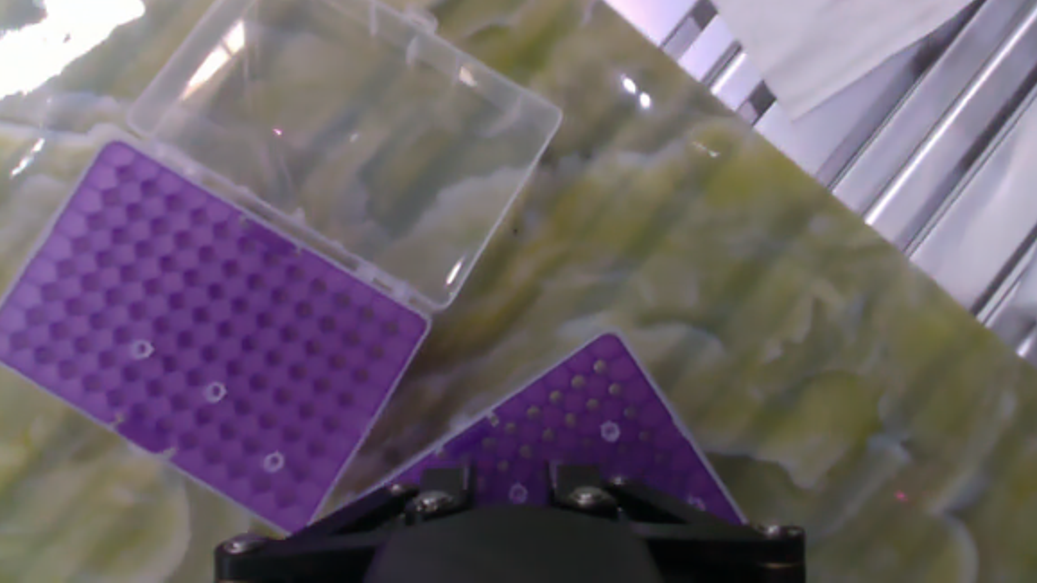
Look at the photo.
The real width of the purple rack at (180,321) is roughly 3.1 in.
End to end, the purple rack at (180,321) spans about 4.7 in.
